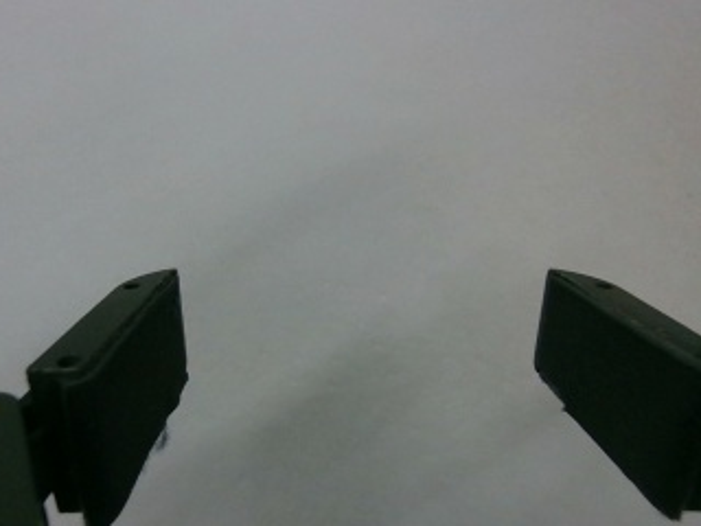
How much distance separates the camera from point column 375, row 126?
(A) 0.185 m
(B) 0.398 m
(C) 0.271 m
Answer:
(A)
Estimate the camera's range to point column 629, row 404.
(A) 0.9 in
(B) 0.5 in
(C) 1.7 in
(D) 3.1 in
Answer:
(D)
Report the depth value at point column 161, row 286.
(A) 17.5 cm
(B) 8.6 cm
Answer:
(B)
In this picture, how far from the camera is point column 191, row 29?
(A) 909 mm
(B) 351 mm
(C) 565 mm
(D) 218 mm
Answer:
(D)
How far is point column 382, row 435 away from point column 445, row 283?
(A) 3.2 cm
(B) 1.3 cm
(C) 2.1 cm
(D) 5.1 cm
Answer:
(D)
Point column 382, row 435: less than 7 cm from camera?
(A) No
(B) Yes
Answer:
(A)
